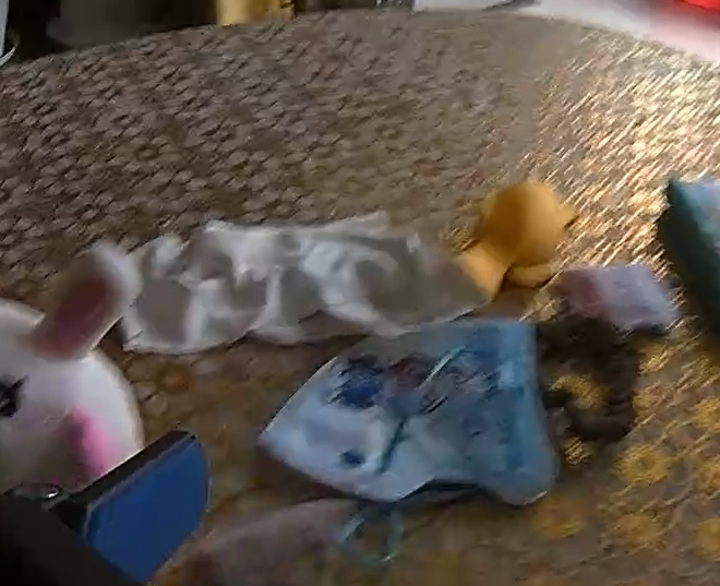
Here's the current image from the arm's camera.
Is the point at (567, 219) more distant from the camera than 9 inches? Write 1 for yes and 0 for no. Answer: 1
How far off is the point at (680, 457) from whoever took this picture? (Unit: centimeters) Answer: 32.5 centimeters
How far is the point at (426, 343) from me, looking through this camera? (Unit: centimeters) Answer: 35.9 centimeters
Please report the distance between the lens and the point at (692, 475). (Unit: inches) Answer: 12.5 inches
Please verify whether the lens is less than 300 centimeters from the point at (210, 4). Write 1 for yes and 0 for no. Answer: 1
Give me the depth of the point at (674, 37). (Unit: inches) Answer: 82.7 inches
